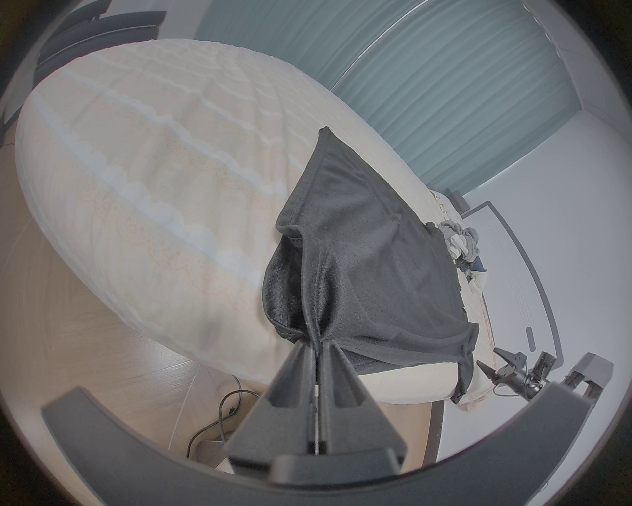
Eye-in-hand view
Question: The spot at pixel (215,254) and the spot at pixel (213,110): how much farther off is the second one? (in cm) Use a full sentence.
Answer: Along the depth axis, the spot at pixel (213,110) lies beyond the spot at pixel (215,254) by 4.9 cm.

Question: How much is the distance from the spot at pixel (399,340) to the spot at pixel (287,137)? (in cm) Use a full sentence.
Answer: Measured in 3D, the distance from the spot at pixel (399,340) to the spot at pixel (287,137) is 29.3 cm.

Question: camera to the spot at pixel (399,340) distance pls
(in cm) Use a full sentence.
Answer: The camera depth at the spot at pixel (399,340) is 16.2 cm.

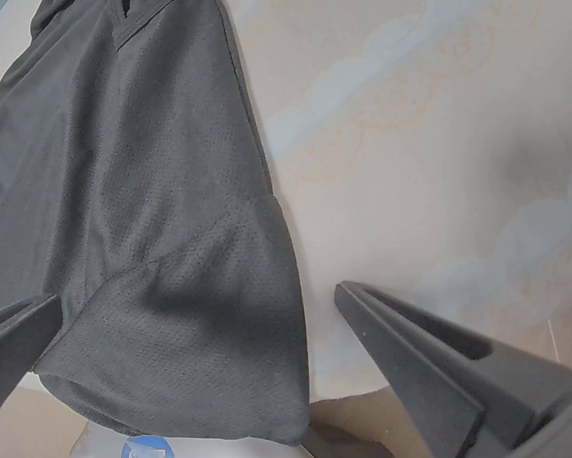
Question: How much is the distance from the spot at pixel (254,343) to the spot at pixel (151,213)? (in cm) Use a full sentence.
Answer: Measured in 3D, the distance from the spot at pixel (254,343) to the spot at pixel (151,213) is 6.9 cm.

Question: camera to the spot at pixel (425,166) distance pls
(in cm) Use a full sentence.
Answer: The camera depth at the spot at pixel (425,166) is 9.2 cm.

